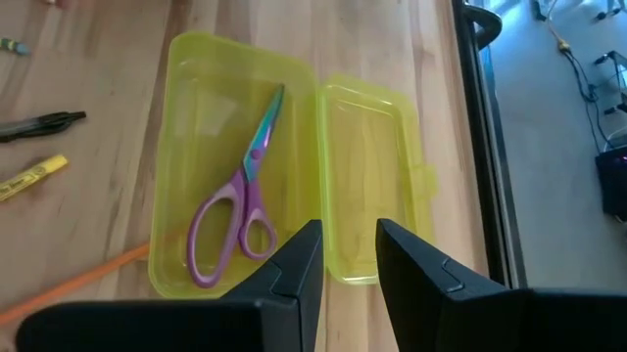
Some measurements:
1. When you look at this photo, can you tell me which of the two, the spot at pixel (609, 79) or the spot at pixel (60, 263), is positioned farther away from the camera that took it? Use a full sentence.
Between the spot at pixel (609, 79) and the spot at pixel (60, 263), the more distant from the lens is the spot at pixel (609, 79).
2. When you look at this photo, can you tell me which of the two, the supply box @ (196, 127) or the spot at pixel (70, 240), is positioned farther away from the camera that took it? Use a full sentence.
Between the supply box @ (196, 127) and the spot at pixel (70, 240), the more distant from the lens is the supply box @ (196, 127).
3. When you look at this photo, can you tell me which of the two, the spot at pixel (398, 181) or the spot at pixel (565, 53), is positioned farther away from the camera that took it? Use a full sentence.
Between the spot at pixel (398, 181) and the spot at pixel (565, 53), the more distant from the lens is the spot at pixel (565, 53).
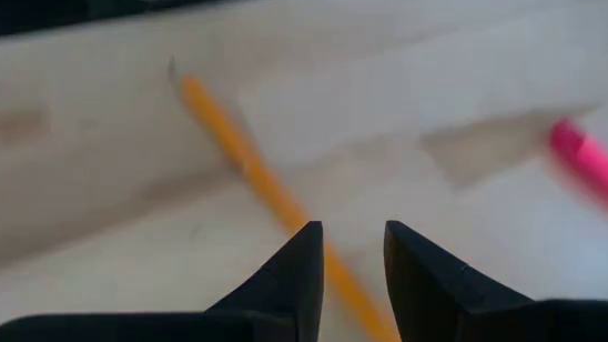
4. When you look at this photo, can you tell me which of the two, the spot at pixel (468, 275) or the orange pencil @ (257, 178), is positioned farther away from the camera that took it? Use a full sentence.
Between the spot at pixel (468, 275) and the orange pencil @ (257, 178), the more distant from the lens is the orange pencil @ (257, 178).
